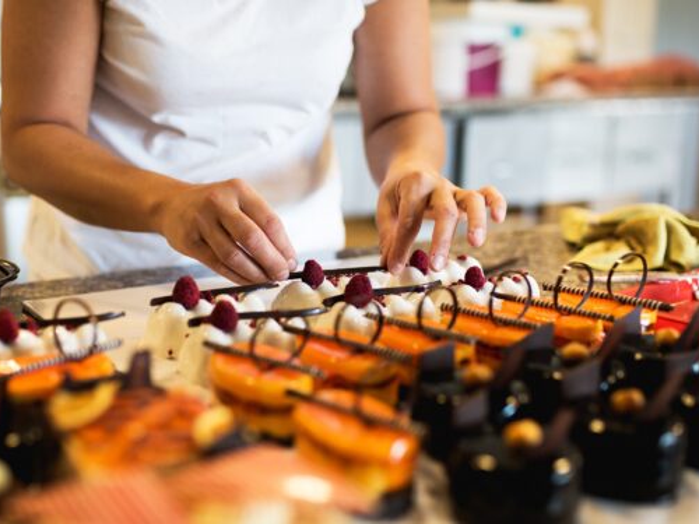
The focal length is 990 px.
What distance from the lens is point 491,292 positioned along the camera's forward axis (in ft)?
3.69

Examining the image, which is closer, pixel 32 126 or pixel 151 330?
pixel 151 330

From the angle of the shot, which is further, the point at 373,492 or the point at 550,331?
the point at 550,331

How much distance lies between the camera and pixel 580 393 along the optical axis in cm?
86

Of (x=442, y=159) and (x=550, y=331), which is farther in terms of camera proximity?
(x=442, y=159)

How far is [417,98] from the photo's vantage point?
6.09 ft

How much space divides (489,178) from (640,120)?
102 centimetres

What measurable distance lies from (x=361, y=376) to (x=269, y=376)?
94 mm

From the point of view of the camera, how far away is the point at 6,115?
146cm

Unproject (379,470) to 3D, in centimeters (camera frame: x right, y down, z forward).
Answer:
(2, 16, 74)

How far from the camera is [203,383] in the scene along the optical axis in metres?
1.04

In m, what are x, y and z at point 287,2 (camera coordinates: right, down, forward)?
(-0.10, -0.43, 1.64)

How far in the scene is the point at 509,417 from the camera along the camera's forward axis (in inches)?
33.6

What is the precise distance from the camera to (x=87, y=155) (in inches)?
54.6

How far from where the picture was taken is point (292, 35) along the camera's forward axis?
1.65m

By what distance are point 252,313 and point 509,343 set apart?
0.27 meters

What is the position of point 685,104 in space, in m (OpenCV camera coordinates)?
(1.68, -0.79, 5.09)

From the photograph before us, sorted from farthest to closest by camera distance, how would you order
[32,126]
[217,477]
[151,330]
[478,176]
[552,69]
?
1. [552,69]
2. [478,176]
3. [32,126]
4. [151,330]
5. [217,477]

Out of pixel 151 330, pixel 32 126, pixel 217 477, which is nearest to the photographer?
pixel 217 477

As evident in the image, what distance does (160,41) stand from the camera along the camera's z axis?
5.00ft

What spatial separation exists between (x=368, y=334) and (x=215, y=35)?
0.72m

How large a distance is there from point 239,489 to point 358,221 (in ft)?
11.0

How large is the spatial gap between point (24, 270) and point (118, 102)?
1017 millimetres
